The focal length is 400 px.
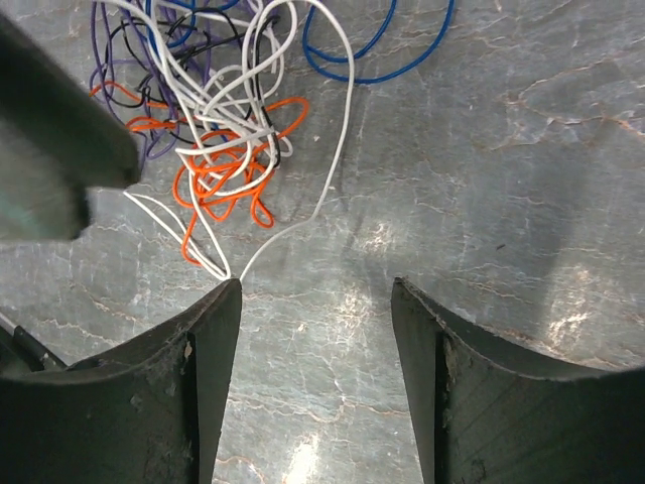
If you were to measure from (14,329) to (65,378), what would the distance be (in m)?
0.359

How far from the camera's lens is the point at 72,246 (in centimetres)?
29.3

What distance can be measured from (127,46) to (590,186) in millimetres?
272

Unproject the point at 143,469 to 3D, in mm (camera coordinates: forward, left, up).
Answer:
(70, 32, -41)

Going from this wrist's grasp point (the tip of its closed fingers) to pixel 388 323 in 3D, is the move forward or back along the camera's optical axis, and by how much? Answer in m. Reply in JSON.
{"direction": "forward", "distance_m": 0.034}

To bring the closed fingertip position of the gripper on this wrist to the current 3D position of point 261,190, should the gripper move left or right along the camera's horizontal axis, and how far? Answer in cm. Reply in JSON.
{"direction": "left", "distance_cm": 2.9}

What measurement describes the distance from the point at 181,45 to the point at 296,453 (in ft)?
0.788

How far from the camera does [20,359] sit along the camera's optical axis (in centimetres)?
32.0

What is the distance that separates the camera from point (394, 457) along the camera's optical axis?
18.5 centimetres

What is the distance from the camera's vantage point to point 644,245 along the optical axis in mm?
138

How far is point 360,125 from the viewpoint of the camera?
0.604ft

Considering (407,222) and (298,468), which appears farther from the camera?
(298,468)

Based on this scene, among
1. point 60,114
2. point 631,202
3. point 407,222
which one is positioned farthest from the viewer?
point 407,222

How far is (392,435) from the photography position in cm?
18.5

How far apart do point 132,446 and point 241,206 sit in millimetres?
164

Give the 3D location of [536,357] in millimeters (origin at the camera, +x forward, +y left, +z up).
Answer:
(78, -43, -23)

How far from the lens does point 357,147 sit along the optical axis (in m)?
0.185

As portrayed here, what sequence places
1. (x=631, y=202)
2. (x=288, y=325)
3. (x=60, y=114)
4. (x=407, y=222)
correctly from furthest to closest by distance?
(x=288, y=325)
(x=407, y=222)
(x=631, y=202)
(x=60, y=114)

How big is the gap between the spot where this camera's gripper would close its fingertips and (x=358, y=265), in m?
0.045

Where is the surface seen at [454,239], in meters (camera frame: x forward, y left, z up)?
(0.168, -0.057, 0.001)

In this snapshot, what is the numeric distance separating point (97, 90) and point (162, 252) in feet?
0.408

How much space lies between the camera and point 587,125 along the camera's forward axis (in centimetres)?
14.4

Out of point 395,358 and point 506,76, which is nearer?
point 506,76

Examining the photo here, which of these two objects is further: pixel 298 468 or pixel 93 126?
pixel 298 468

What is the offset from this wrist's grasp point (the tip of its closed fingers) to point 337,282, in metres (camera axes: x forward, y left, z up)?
(0.045, -0.010, -0.002)

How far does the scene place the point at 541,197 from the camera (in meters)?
0.152

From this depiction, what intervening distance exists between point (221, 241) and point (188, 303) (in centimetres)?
4.7
